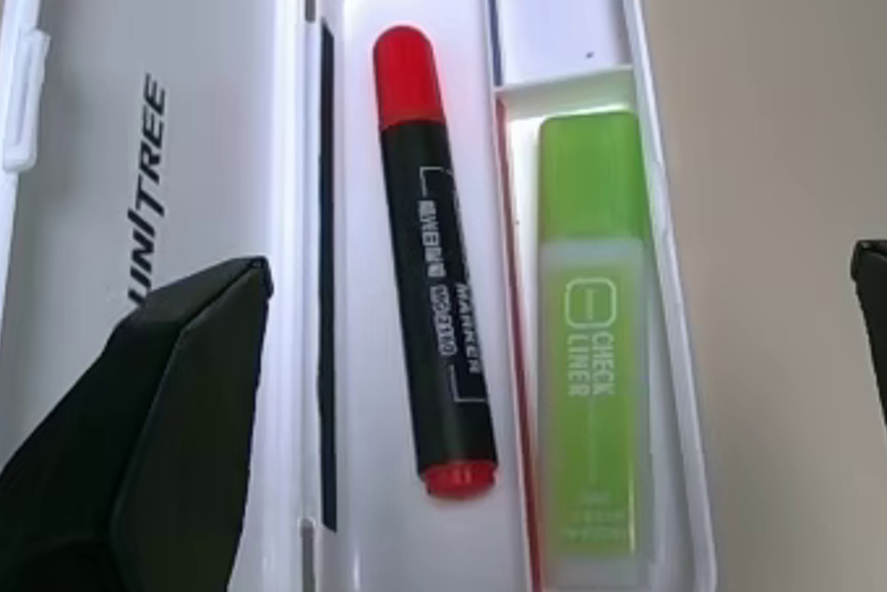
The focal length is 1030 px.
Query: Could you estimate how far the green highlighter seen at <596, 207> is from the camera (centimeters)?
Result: 24 centimeters
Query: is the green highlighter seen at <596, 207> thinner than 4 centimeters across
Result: yes
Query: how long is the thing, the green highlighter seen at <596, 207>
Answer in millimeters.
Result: 110 millimeters
